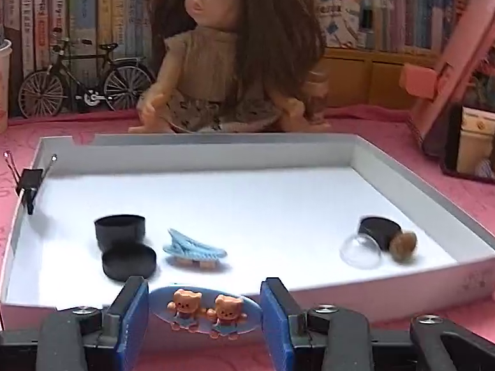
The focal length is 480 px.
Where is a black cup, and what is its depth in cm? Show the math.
Position in the image: (113, 231)
Endpoints: (96, 237), (144, 224)
Size in the image = √((144 − 96)² + (237 − 224)²) = 50 px
Actual size ≈ 3.2 cm
Depth = focal length × actual size / size in the image = 480 × 3.2 / 50 = 30.7 cm
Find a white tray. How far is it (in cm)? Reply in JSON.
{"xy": [272, 199], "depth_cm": 38.8}
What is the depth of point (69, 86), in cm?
55.5
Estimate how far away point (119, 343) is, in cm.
9.9
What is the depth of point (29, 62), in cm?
55.2
